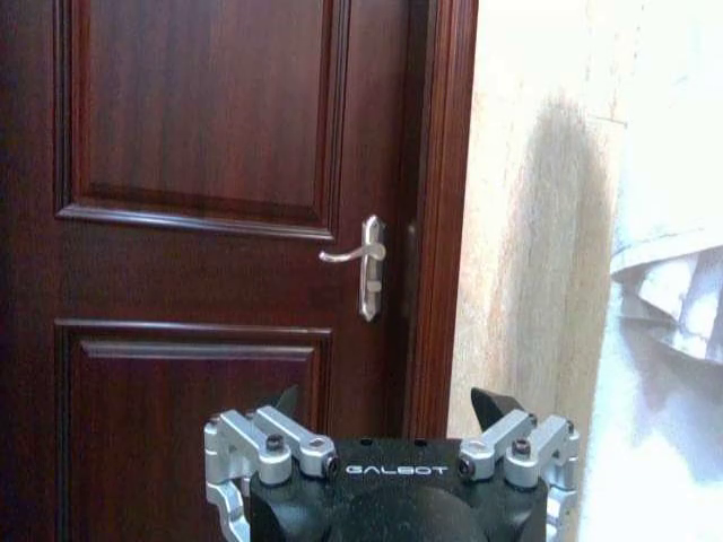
Q: For the log: distance between the door at pixel [203, 226] and the spot at [583, 67]?
A: about 70.9 cm
Q: Checking: how far is the spot at [153, 305] from my camera right now?
A: about 61.0 cm
Q: Estimate how far from the lens the door at pixel [203, 226] is.
A: about 62.2 cm
Q: Estimate how far from the lens the spot at [364, 370] is.
A: about 69.9 cm
Q: What's the range from the camera to the spot at [60, 500]?
A: about 60.4 cm
Q: Estimate the distance from the camera to the spot at [583, 67].
A: about 66.6 cm
Q: So how far away from us is the spot at [287, 302] in this picture?
A: about 66.0 cm
Q: How far into the scene is the spot at [368, 271], counting from the camera?
A: about 67.8 cm
